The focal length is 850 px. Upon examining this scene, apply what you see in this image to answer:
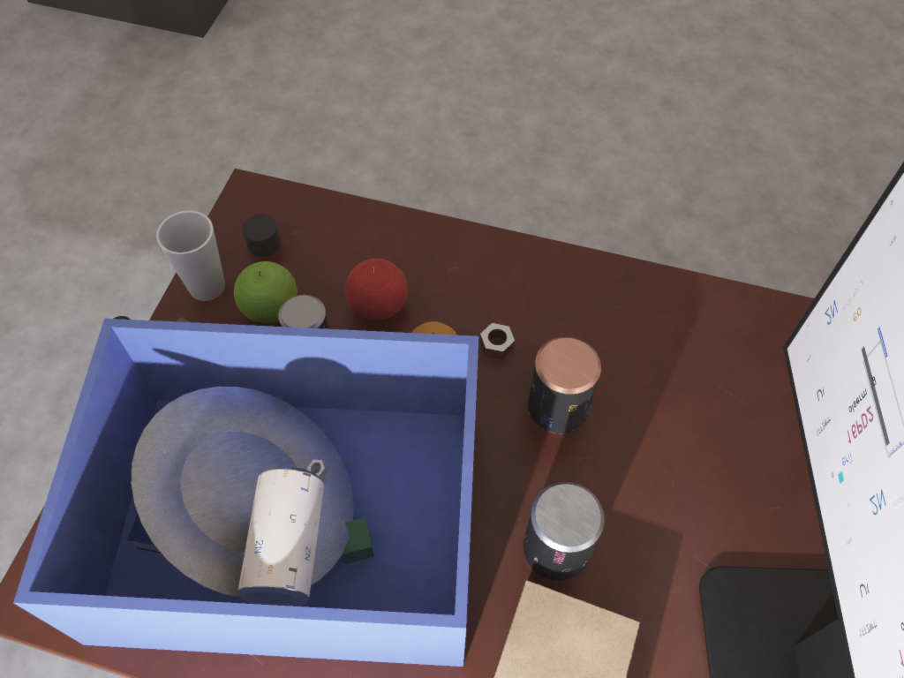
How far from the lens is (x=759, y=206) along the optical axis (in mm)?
2051

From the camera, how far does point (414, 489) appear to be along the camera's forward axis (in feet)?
3.223

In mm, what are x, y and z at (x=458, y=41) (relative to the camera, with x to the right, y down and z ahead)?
(18, -830, 2361)

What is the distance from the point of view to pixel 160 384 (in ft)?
3.301

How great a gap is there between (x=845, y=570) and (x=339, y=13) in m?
2.124

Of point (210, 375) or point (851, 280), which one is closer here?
point (851, 280)

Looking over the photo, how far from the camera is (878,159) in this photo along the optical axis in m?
2.134

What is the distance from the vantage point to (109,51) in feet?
7.649

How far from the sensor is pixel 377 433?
101.9 cm

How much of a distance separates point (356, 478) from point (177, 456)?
212 millimetres

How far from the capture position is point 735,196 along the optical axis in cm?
206.7

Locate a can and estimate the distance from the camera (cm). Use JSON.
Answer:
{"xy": [562, 531], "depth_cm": 84.7}

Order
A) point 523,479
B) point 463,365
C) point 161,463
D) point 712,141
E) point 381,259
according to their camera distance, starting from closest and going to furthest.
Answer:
point 161,463
point 463,365
point 523,479
point 381,259
point 712,141

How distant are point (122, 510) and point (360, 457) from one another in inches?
10.70

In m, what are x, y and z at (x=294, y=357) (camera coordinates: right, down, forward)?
(-0.174, 0.021, 0.935)

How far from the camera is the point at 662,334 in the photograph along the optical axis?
109.9 centimetres

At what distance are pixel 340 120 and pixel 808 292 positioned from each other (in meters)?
1.220

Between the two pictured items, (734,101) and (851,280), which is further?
(734,101)
